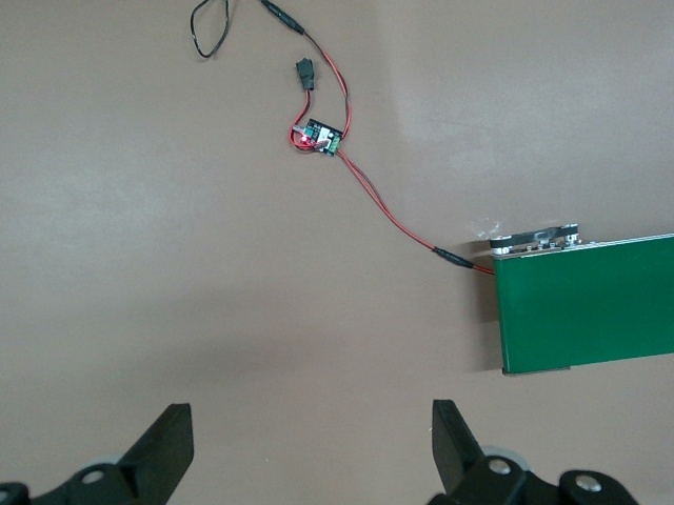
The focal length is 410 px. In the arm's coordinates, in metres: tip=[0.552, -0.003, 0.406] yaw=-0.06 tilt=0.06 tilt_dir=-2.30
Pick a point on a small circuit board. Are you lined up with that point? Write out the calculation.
Small circuit board: pixel (321, 134)
Spot straight below the gripper: (343, 262)
Offset right in the picture ≈ -0.024 m
Offset up in the picture ≈ 0.174 m
Picture right, in the arm's axes = (cos(yaw), sin(yaw)) = (cos(-0.06), sin(-0.06)) = (0.998, -0.060)
Picture up, in the arm's axes = (-sin(yaw), cos(yaw)) = (0.060, 0.998)
Move = offset right · picture right + offset up · picture up = -0.024 · (0.998, -0.060) + 0.174 · (0.060, 0.998) = (-0.014, 0.175) m
New position = tip + move = (0.552, -0.003) + (-0.014, 0.175) = (0.538, 0.172) m
Length of the move = √((-0.014)² + 0.175²) = 0.176 m
Lined up (within 0.02 m)? 0.176 ≥ 0.02, so no
